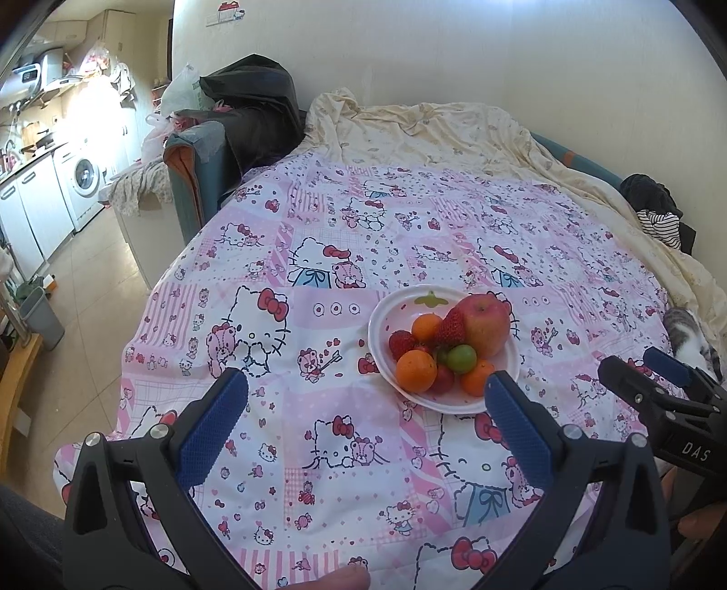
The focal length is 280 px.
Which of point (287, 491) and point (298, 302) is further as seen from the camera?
point (298, 302)

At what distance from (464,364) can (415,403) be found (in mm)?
66

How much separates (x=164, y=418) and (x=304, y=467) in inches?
5.57

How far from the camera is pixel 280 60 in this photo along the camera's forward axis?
105.8 cm

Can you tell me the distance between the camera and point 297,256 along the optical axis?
0.424 m

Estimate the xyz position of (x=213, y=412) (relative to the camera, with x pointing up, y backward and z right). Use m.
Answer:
(-0.041, -0.077, -0.051)

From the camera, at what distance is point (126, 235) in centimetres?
66.3

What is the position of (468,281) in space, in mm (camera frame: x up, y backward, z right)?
(16, -428, 165)

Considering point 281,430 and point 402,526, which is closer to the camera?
point 402,526

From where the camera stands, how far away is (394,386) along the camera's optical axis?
10.60 inches

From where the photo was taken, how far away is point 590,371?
301 mm

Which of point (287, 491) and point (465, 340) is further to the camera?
point (465, 340)

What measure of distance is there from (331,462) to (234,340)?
172mm

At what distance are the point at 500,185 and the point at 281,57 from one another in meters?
1.286

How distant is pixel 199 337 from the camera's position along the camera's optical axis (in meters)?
0.286

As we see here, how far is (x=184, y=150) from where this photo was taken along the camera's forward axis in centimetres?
36.9

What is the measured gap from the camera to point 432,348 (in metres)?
0.314

